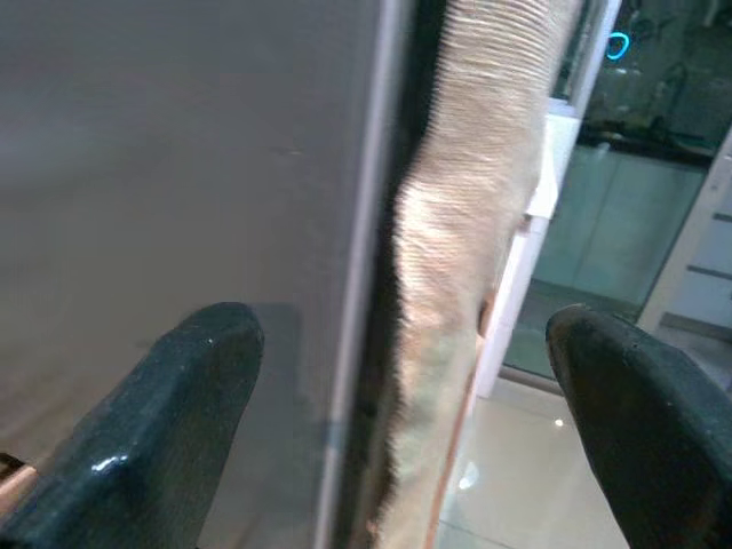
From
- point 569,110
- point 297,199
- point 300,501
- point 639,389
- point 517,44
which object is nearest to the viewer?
point 639,389

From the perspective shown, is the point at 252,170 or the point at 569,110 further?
the point at 569,110

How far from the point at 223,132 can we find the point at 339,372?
0.343ft

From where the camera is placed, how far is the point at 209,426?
7.5cm

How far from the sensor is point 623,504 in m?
0.074

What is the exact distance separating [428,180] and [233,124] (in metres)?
0.073

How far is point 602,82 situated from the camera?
1.106m

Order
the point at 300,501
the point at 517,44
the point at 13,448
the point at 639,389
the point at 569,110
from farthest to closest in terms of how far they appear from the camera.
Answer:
the point at 569,110 > the point at 13,448 > the point at 300,501 > the point at 517,44 > the point at 639,389

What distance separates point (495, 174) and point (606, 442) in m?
0.094

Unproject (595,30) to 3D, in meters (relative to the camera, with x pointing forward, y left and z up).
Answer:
(0.974, -0.478, 0.524)

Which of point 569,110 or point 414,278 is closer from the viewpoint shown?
point 414,278

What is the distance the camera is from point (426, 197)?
150mm

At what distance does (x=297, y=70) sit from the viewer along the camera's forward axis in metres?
0.147

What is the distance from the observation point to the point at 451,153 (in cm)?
14.3

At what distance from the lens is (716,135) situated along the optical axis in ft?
3.500

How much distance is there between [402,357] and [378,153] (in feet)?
0.238

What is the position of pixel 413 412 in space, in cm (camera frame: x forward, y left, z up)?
(18.0, -1.7, -5.3)

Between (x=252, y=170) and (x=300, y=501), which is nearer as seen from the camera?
(x=252, y=170)

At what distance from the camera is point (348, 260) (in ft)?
0.556

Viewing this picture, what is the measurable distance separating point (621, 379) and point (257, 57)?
0.139 m

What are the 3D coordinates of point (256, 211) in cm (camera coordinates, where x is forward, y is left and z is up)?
(17.7, 4.3, 2.5)

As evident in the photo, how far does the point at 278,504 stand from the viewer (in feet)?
0.837

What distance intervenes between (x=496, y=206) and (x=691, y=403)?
0.102 m
